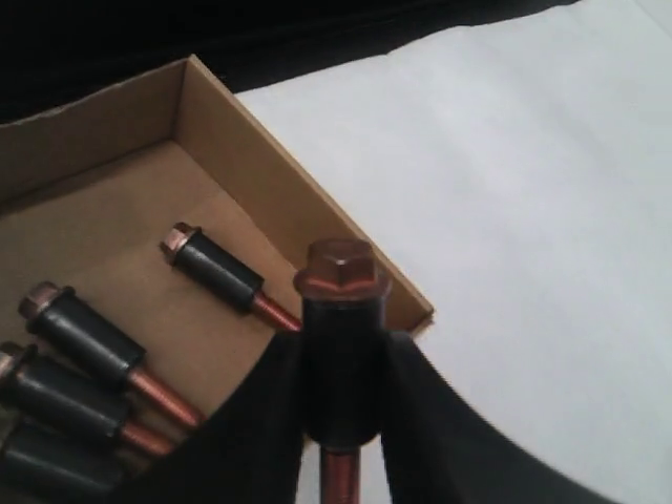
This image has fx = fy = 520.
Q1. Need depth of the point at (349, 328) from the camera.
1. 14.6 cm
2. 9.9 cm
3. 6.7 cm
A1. 2.

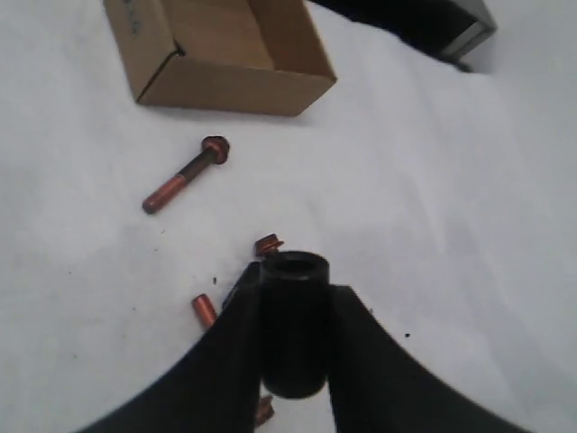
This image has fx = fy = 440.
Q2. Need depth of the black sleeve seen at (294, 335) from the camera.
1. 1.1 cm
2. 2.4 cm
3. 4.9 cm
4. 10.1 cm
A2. 4.

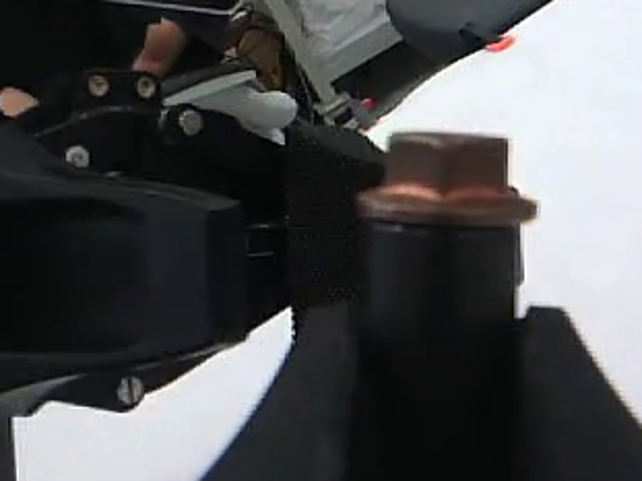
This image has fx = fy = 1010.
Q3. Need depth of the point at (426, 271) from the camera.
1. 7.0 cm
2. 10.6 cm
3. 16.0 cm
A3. 2.

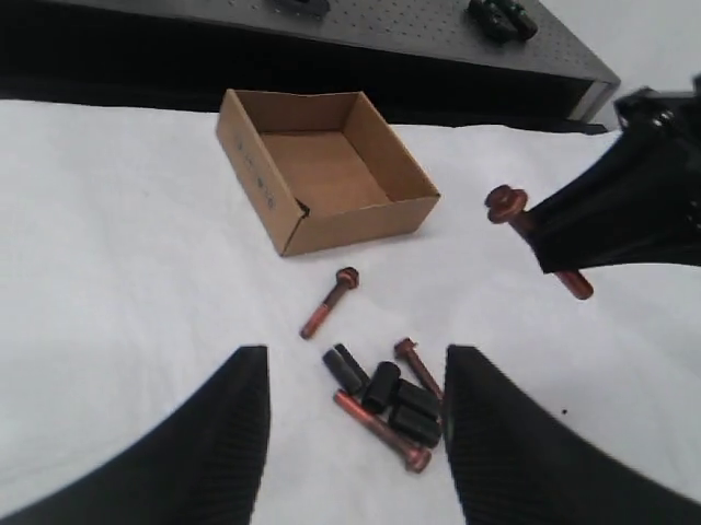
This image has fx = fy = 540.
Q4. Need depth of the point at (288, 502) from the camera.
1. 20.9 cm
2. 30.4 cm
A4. 2.

